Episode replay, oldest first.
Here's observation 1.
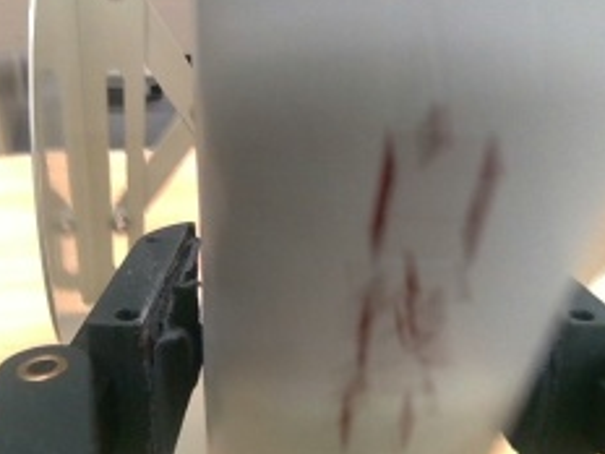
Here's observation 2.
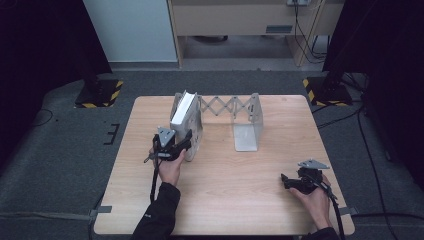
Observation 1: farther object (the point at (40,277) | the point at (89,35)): point at (40,277)
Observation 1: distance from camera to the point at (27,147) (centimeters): 163
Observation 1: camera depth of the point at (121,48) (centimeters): 20
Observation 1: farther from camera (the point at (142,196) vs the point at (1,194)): point at (1,194)
